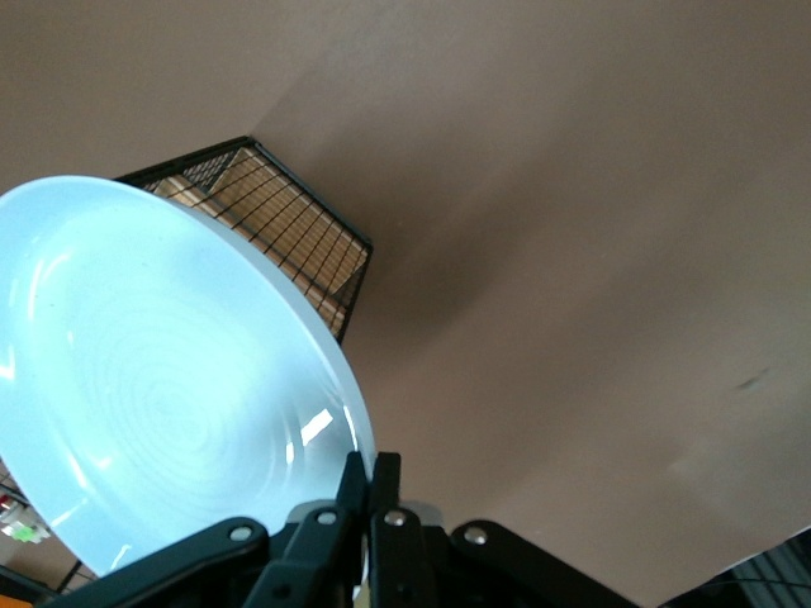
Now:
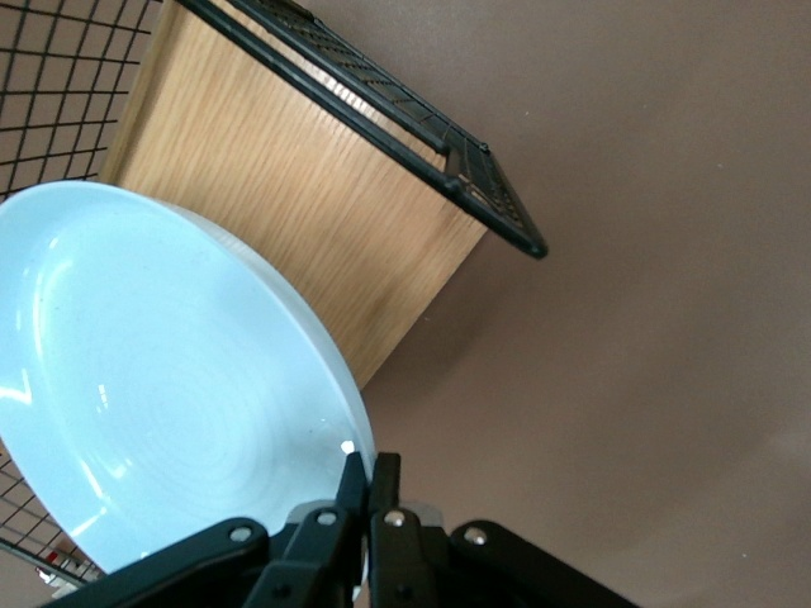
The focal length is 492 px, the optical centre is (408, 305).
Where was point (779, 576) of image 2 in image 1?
[561, 547]
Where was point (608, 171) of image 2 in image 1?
[453, 269]
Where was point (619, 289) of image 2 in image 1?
[457, 346]
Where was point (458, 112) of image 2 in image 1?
[353, 216]
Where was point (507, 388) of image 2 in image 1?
[378, 403]
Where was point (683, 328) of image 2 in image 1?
[500, 376]
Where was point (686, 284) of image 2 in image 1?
[502, 348]
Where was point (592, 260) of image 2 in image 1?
[440, 324]
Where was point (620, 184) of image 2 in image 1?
[460, 278]
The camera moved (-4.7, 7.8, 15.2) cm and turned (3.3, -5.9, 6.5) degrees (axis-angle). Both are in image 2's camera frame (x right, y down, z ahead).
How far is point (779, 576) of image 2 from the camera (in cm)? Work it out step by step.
Same point in image 1: (561, 547)
Lens distortion: small
Corrected for the turn = (561, 547) rotated by (-3.3, 5.9, -6.5) degrees = (655, 571)
Disparity in x = 655 - 779 = -124 px
Pixels from centre = 655 - 408 = 247 px
Depth = (focal length * move right - pixels from centre * move ahead) / disparity = (492 * (-4.7) - 247 * 15.2) / (-124) = (-2312.4 - 3754.4) / (-124) = -6066.8 / (-124) = 48.9 cm
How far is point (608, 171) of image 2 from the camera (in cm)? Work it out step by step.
Same point in image 1: (453, 269)
Lens distortion: small
Corrected for the turn = (453, 269) rotated by (-3.3, 5.9, -6.5) degrees = (502, 289)
Disparity in y = 289 - 171 = 118 px
Pixels from centre = 289 - 305 = -16 px
Depth = (focal length * move down - pixels from centre * move ahead) / disparity = (492 * 7.8 - (-16) * 15.2) / 118 = (3837.6 - (-243.2)) / 118 = 4080.8 / 118 = 34.6 cm
